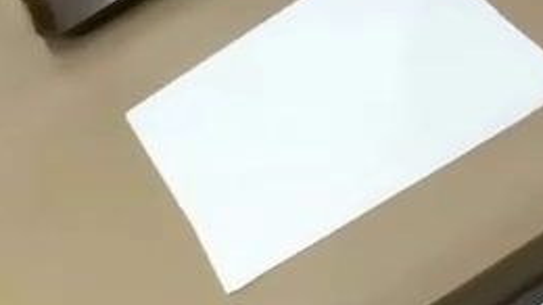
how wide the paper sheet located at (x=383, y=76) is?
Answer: About 0.295 m.
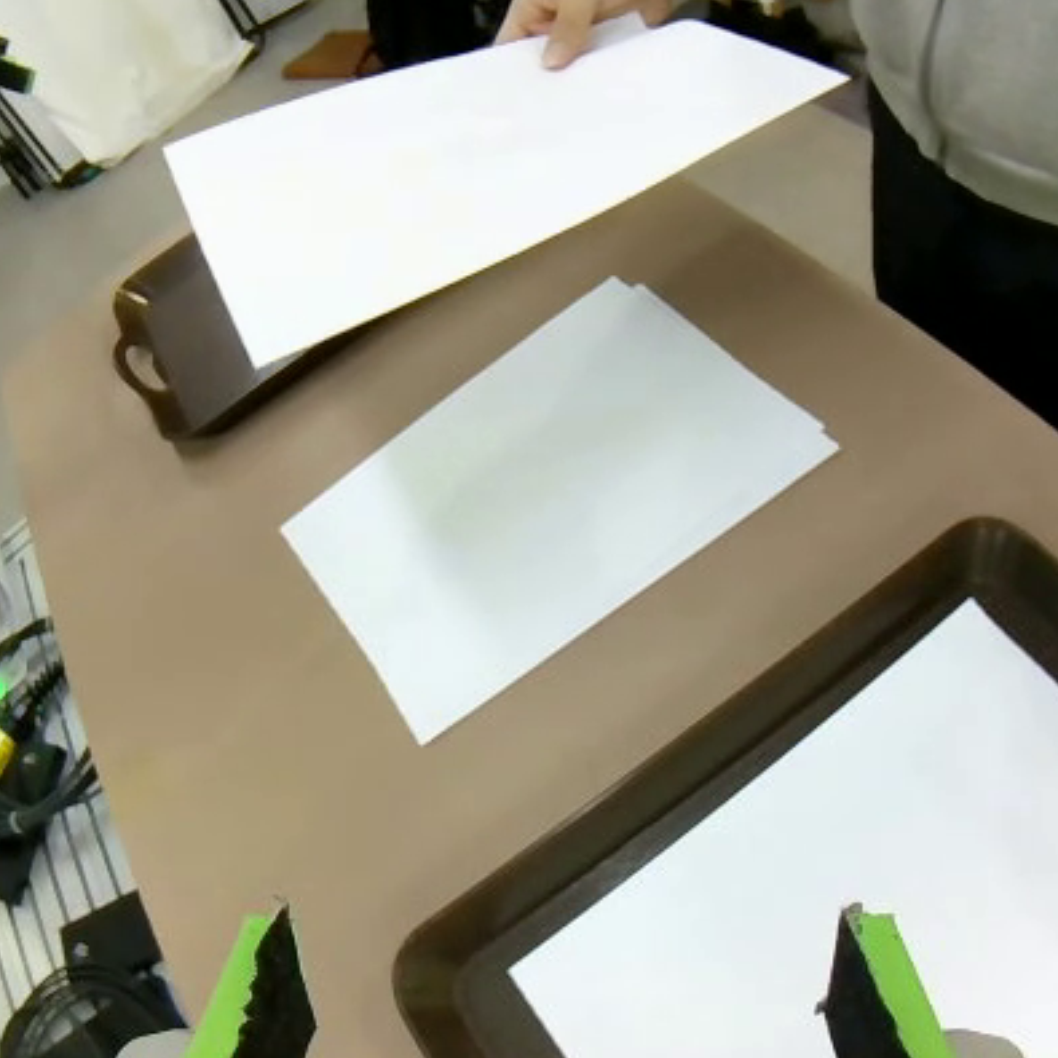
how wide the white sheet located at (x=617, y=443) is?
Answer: About 0.292 m.
